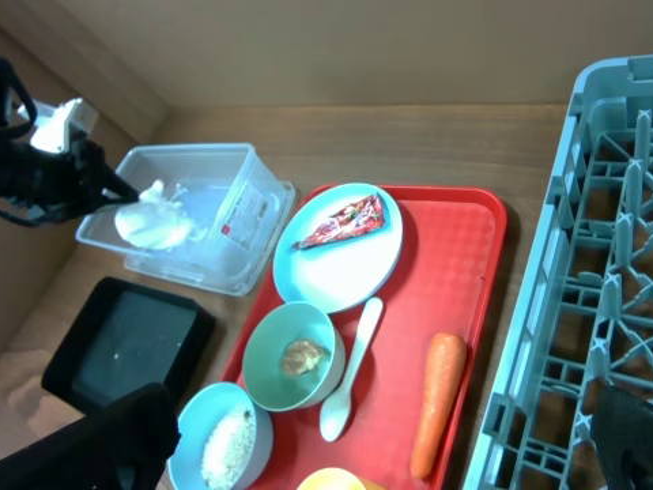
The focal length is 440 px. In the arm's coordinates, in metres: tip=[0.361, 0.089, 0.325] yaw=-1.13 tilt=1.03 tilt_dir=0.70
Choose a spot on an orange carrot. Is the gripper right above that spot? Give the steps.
Orange carrot: pixel (446, 355)
Where the gripper would land: (544, 484)
Gap right in the picture: about -0.065 m
Gap up in the picture: about 0.105 m
Picture right, in the arm's axes = (cos(yaw), sin(yaw)) = (cos(-1.13), sin(-1.13)) = (0.427, -0.904)
Picture up, in the arm's axes = (-sin(yaw), cos(yaw)) = (0.904, 0.427)
Move = gap right * picture right + gap up * picture up = -0.065 * (0.427, -0.904) + 0.105 * (0.904, 0.427) = (0.067, 0.104) m
New position = tip + move = (0.361, 0.089) + (0.067, 0.104) = (0.428, 0.193) m
Length of the move = sqrt(0.067^2 + 0.104^2) = 0.124 m
Lined up (within 0.02 m)? 0.124 >= 0.02, so no
